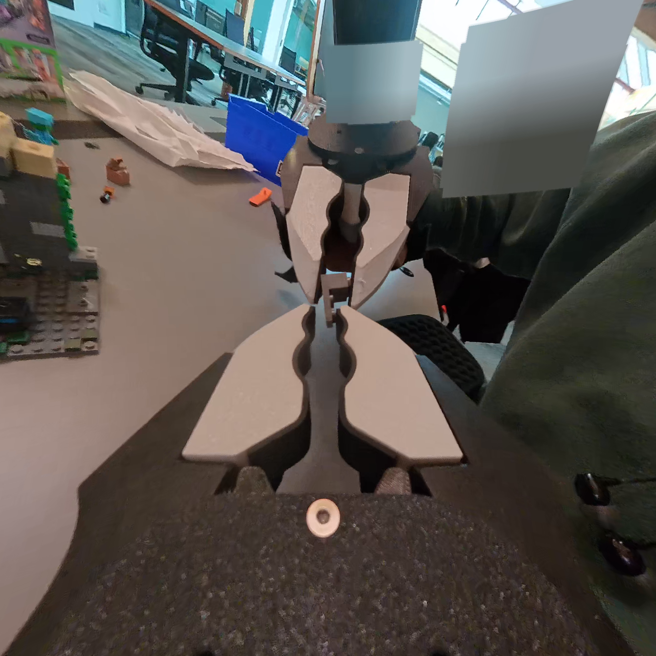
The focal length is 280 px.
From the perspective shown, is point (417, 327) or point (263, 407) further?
point (417, 327)

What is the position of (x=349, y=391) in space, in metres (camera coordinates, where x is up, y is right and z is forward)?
(-0.018, 0.006, 0.080)

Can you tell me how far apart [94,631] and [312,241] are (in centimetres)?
14.2

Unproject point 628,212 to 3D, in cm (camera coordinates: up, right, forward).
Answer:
(8.6, 22.3, 20.4)

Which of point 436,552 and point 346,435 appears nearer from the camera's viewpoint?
point 436,552

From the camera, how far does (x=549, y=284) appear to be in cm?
24.9

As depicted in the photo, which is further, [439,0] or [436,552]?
[439,0]

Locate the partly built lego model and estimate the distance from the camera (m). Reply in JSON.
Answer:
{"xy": [46, 280], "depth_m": 0.197}

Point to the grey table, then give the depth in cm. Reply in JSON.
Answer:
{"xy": [170, 284], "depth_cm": 25.3}

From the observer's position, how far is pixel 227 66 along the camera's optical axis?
96.54 inches

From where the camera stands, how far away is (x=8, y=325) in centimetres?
16.0

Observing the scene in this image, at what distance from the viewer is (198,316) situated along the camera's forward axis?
0.240 metres

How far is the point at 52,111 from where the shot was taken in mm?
379

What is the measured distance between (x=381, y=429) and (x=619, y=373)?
7.73 inches

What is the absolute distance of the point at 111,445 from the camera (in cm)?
15.2

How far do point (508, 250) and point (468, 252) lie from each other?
4.1cm

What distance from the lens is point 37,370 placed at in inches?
6.33

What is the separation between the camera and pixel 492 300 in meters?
1.004

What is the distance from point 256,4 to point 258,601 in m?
6.847
